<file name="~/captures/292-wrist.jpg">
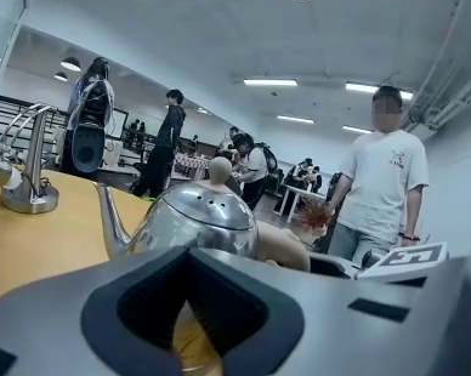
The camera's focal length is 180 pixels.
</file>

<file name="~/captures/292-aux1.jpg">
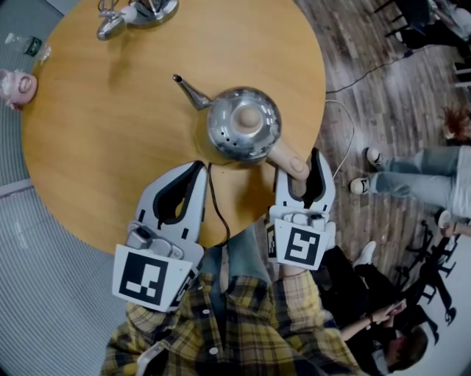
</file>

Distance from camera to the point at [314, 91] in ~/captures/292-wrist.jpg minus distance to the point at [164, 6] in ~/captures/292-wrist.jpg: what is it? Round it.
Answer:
8 ft
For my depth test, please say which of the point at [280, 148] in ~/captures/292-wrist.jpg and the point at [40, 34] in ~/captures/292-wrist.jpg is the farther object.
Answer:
the point at [280, 148] in ~/captures/292-wrist.jpg
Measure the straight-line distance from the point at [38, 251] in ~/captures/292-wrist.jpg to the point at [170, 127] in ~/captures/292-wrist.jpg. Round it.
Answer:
7 ft
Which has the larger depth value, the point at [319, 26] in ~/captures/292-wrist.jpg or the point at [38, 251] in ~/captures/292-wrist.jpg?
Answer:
the point at [319, 26] in ~/captures/292-wrist.jpg
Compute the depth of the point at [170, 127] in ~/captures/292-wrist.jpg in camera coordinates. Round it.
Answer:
7 ft
